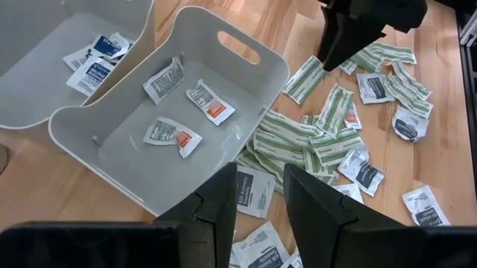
[INFO] fingertip distance (the white square packet near <253, 191>): 17 cm
